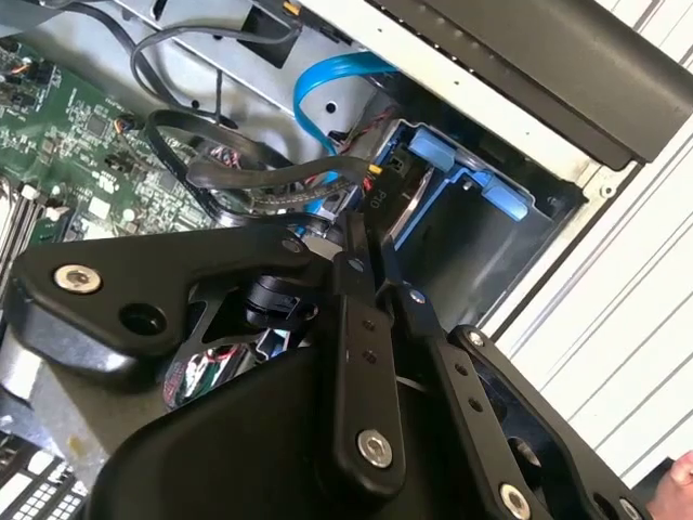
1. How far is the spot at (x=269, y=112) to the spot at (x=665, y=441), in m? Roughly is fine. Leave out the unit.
0.42
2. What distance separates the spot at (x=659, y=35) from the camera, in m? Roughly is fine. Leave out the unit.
0.27
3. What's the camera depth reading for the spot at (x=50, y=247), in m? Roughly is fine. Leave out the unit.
0.07
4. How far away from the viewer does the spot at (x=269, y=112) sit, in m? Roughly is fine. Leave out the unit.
0.29
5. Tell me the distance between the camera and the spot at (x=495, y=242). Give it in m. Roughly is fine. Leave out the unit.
0.20
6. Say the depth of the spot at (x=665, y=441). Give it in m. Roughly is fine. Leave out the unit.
0.36
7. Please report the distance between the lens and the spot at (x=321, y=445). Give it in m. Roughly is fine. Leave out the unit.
0.07
